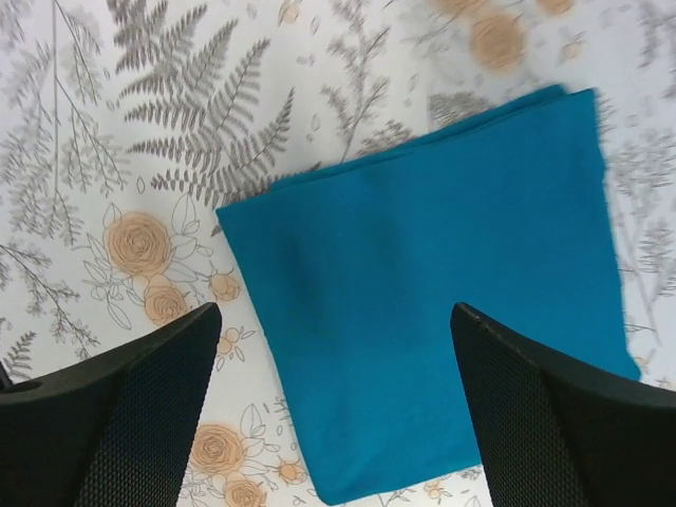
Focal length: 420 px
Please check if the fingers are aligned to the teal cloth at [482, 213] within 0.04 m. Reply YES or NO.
NO
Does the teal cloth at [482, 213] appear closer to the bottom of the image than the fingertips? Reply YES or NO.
NO
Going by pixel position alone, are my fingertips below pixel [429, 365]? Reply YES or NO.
NO
